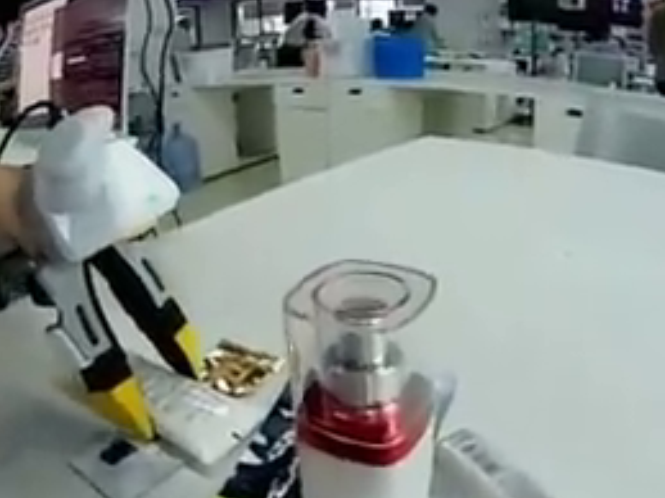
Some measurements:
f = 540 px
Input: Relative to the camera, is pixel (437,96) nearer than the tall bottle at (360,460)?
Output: No
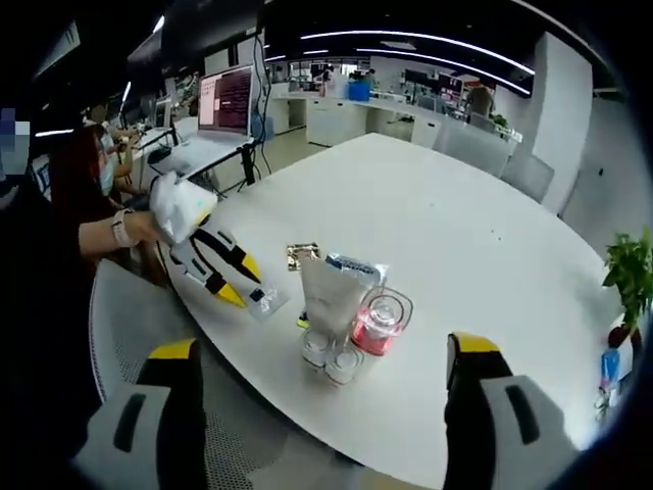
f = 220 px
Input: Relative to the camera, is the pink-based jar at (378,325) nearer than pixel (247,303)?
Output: Yes
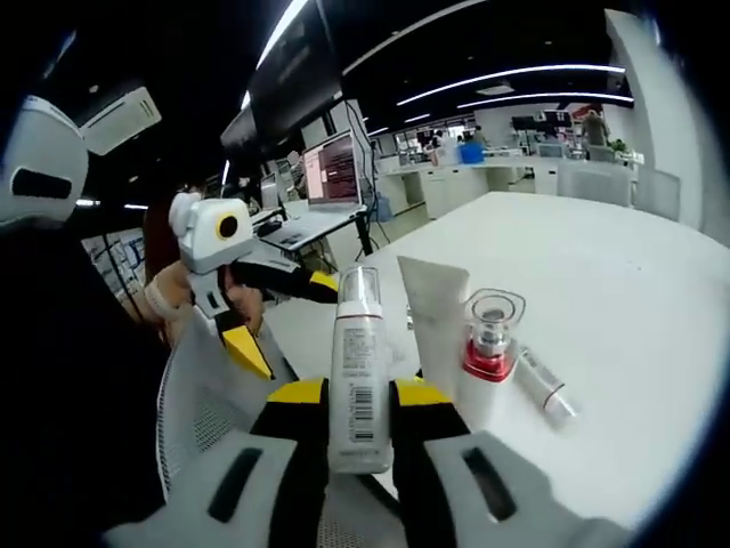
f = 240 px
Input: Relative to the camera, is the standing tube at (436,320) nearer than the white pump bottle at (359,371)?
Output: No
